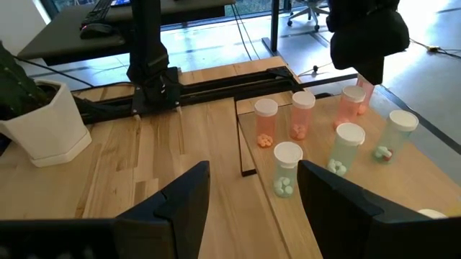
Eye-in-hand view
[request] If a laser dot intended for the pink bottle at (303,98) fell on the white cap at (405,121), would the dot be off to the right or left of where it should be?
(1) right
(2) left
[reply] (1) right
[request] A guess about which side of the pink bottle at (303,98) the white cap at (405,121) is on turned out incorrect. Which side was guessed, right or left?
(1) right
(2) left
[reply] (2) left
